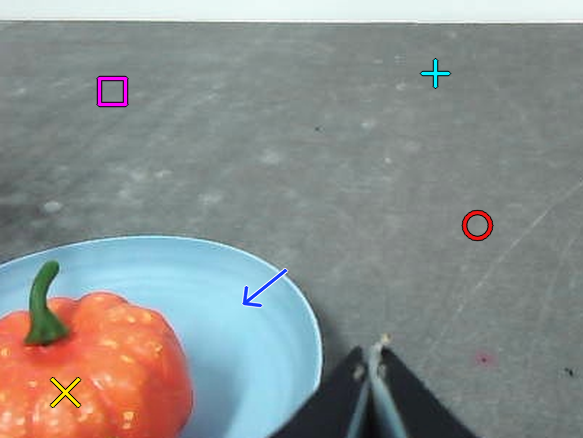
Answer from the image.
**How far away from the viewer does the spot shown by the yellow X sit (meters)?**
0.221 m

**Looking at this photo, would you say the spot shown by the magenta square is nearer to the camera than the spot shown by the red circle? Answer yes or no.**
no

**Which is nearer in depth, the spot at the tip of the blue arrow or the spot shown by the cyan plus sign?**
the spot at the tip of the blue arrow

